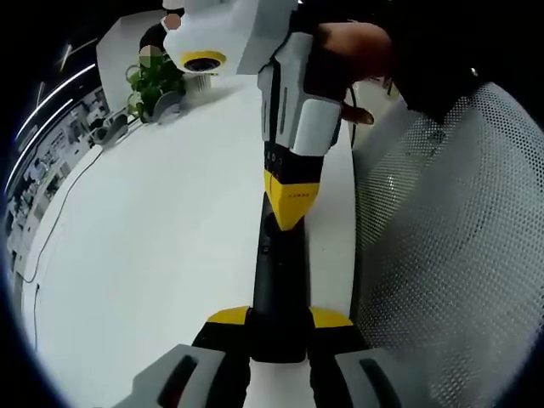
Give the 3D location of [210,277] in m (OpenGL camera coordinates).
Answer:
(-0.061, -0.052, -0.142)

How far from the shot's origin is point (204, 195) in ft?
0.653

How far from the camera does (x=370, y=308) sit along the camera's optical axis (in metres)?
0.122

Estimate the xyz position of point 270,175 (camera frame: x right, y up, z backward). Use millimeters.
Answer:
(-7, 30, -124)

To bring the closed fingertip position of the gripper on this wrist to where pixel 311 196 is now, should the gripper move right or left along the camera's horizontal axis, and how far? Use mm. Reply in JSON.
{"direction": "right", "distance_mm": 22}

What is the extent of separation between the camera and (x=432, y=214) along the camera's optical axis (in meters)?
0.102

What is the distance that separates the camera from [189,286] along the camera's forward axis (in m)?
0.136

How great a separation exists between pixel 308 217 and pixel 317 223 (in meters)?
0.011

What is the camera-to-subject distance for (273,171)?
117mm

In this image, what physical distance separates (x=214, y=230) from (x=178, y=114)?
1.549 feet

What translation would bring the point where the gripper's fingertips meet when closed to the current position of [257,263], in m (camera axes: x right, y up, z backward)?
(-0.016, 0.014, -0.017)

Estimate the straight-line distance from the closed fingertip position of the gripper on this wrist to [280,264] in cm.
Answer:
1.9

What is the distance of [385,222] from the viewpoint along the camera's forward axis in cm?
15.1

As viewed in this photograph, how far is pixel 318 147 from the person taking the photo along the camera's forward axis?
8.2 cm

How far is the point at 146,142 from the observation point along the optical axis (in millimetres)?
321

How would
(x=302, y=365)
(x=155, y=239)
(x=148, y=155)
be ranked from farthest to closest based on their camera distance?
(x=148, y=155) > (x=155, y=239) > (x=302, y=365)

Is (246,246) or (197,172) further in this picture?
(197,172)

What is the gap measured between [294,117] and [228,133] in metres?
0.265

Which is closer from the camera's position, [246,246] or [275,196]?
[275,196]

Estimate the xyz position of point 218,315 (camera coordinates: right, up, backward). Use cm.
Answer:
(-3.6, -5.7, -9.0)

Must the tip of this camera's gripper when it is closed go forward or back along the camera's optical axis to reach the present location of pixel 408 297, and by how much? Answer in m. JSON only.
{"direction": "back", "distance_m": 0.025}

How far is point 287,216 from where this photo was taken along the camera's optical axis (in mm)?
122

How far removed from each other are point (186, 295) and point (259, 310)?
74 mm

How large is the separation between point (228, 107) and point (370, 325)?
1.681 ft

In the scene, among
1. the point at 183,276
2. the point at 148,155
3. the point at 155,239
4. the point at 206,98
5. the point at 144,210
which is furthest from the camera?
the point at 206,98

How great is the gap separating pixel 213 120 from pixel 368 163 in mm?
333

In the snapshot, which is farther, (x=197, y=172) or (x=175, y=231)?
(x=197, y=172)
